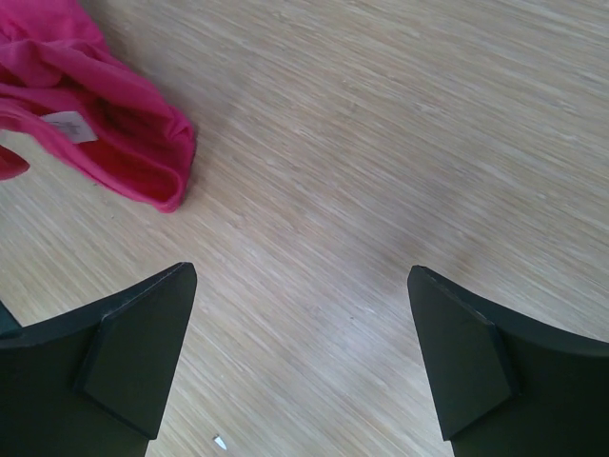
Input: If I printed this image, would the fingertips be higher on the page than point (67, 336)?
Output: Yes.
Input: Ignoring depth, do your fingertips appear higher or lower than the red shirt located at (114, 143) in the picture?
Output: Lower.
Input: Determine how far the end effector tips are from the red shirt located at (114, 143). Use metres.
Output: 0.271 m.
